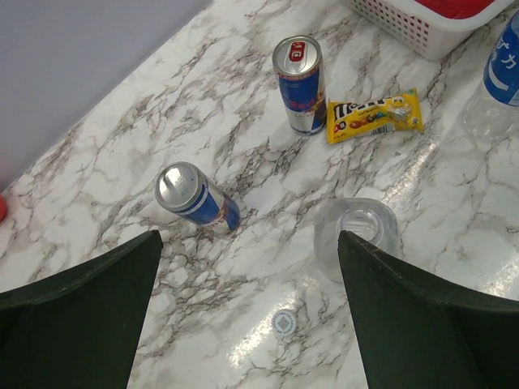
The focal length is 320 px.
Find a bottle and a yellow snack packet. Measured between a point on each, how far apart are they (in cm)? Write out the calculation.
Bottle: at (491, 113), depth: about 32.9 cm
Yellow snack packet: at (397, 113), depth: about 38.3 cm
Gap across the image: about 7.6 cm
Depth gap = 38.3 - 32.9 = 5.4 cm
Total distance = sqrt(gap across the image^2 + depth gap^2) = sqrt(7.6^2 + 5.4^2) = 9.3 cm
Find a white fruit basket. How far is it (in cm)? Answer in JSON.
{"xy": [431, 34], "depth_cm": 37.4}
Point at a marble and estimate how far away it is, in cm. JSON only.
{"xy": [200, 104], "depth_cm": 50.4}
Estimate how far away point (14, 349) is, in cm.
6.3
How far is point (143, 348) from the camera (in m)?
0.411
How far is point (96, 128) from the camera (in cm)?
54.1
